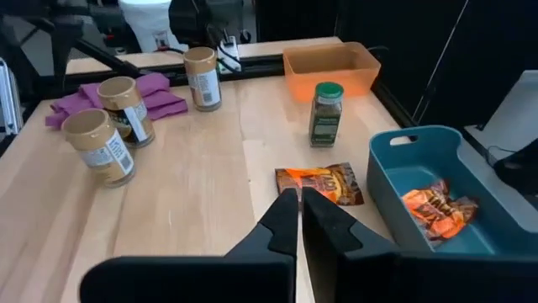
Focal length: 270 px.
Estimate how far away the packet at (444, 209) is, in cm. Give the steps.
Real size ≈ 6.7 cm
Endpoints: (430, 187), (458, 231)
Size in the image = √((458 − 430)² + (231 − 187)²) = 52 px
Depth = focal length × real size / size in the image = 270 × 6.7 / 52 = 34.8 cm
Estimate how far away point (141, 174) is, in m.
0.438
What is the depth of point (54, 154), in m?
0.472
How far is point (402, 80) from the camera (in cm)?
145.9
